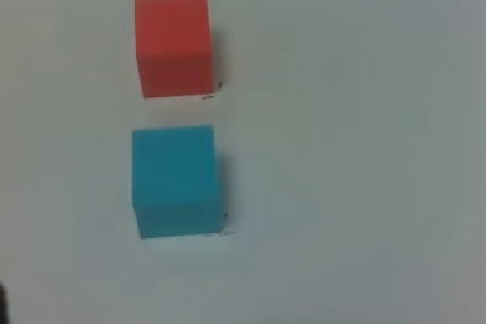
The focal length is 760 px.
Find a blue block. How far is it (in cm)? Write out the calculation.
Location: (176, 182)
Edges: (172, 129), (180, 234)
Span in pixels = sqrt((180 - 172)^2 + (234 - 129)^2) = 105 px
Real span: about 5.3 cm
Distance = focal length * real span / span in pixels = 760 * 5.3 / 105 = 38.4 cm
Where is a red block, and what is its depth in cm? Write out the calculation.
Location: (174, 37)
Edges: (136, 48), (210, 44)
Span in pixels = sqrt((210 - 136)^2 + (48 - 44)^2) = 74 px
Real span: about 3.9 cm
Distance = focal length * real span / span in pixels = 760 * 3.9 / 74 = 40.1 cm
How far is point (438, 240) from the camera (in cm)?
38.2
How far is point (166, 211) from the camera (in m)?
0.359
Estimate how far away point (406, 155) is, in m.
0.409
